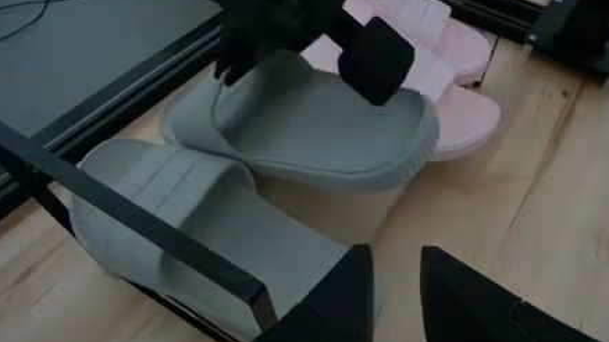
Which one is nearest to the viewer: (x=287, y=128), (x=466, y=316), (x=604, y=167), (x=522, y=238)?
(x=466, y=316)

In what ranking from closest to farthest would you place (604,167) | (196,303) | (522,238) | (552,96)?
(196,303)
(522,238)
(604,167)
(552,96)

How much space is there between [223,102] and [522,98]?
1.167 ft

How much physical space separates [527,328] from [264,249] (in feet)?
0.888

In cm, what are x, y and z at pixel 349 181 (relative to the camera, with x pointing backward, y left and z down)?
(-28.4, -2.9, 0.7)

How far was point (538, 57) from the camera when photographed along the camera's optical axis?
558 mm

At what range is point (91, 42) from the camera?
204.8cm

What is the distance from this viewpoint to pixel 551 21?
0.557m

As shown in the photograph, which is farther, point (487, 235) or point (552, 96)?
point (552, 96)

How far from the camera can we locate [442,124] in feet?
1.304

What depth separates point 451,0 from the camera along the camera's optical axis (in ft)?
2.010

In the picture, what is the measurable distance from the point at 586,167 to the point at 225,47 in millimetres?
379

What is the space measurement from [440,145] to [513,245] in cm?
11.7

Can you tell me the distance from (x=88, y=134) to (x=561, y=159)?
0.487m

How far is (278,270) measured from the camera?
0.312 meters

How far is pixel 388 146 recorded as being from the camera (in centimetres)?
28.0

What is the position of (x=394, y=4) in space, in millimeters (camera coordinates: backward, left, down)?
(-450, -90, -166)

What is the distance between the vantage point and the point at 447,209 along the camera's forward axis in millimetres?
420

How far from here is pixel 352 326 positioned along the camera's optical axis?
6.6 centimetres

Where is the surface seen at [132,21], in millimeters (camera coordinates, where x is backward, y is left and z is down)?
(-2142, 759, -666)

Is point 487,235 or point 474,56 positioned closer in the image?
point 487,235

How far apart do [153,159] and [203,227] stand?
0.066m

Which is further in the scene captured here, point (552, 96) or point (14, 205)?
point (552, 96)
